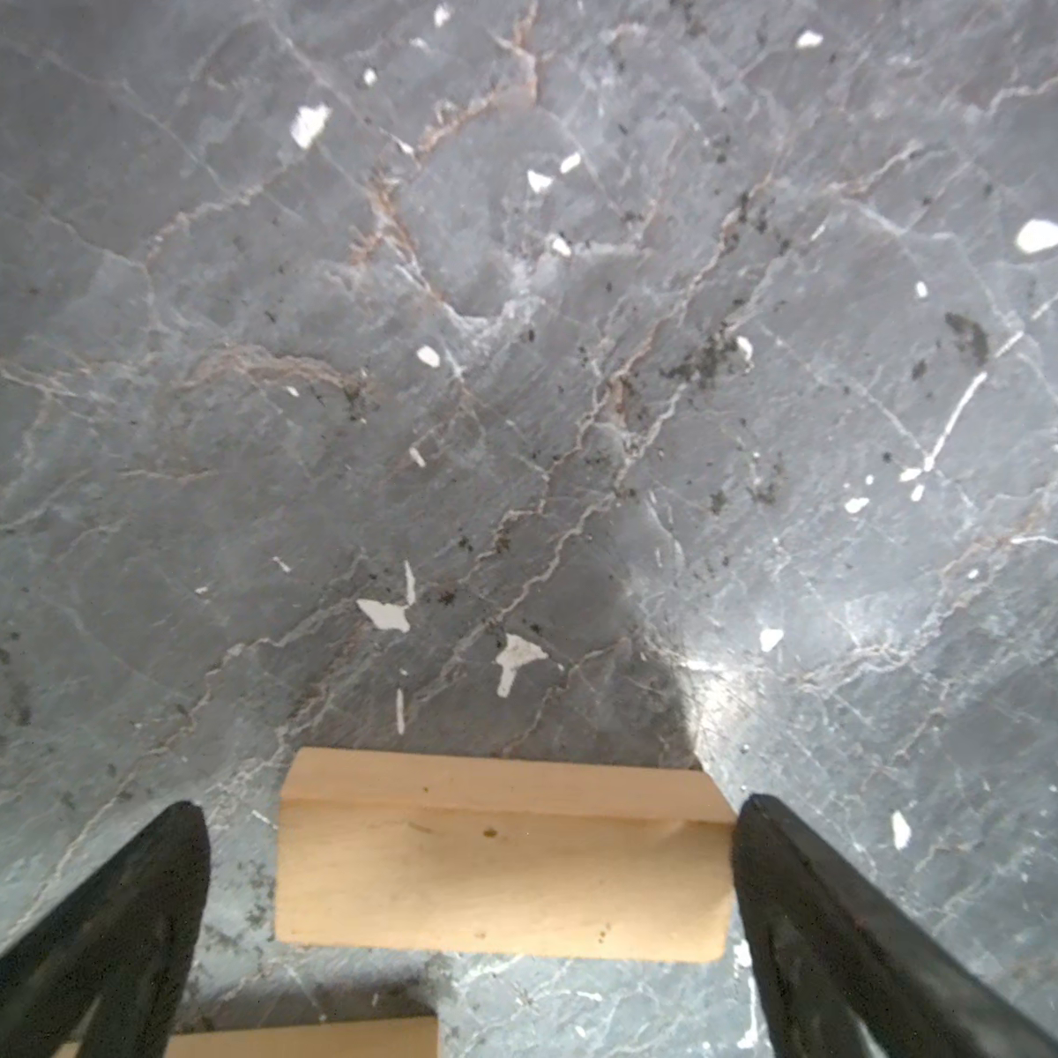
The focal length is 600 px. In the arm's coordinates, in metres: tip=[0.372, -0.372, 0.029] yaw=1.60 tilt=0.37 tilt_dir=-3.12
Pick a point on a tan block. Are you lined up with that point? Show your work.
Tan block: at (502, 860)
Going straight down, the gripper lands at: (465, 845)
Error right in the image ≈ 0.006 m
Error up in the image ≈ -0.002 m
Image right, in the arm's axes = (cos(yaw), sin(yaw)) = (cos(1.60), sin(1.60)) = (-0.029, 1.000)
Image up, in the arm's axes = (-sin(yaw), cos(yaw)) = (-1.000, -0.029)
Move = error right · image right + error up · image up = 0.006 · (-0.029, 1.000) + (-0.002) · (-1.000, -0.029) = (0.002, 0.006) m
Target = tip + move = (0.372, -0.372) + (0.002, 0.006) = (0.374, -0.366) m
Length of the move = √(0.002² + 0.006²) = 0.006 m
Lined up (within 0.02 m)? 0.006 < 0.02, so yes
